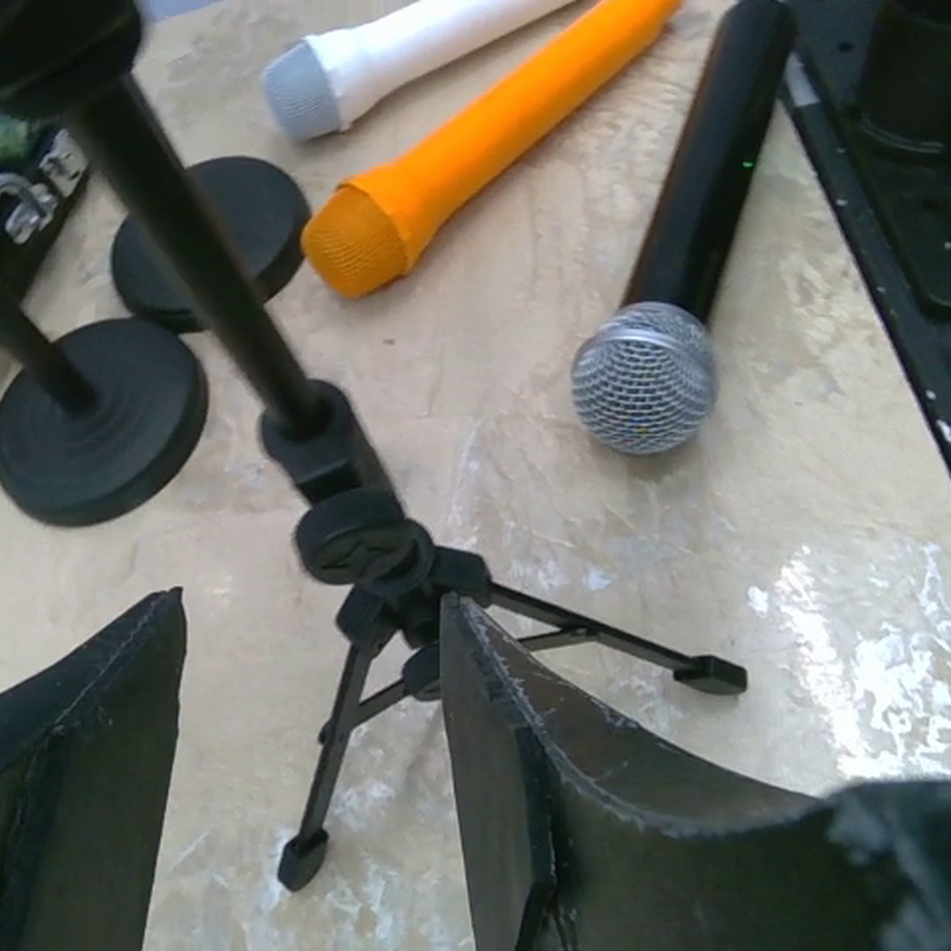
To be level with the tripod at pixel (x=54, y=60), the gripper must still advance 0.009 m.
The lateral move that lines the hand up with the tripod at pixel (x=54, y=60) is 0.023 m left.
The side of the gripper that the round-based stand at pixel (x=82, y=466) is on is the left.
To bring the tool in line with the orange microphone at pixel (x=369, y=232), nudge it right.
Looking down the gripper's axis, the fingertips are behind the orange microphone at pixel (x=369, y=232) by 0.245 m.
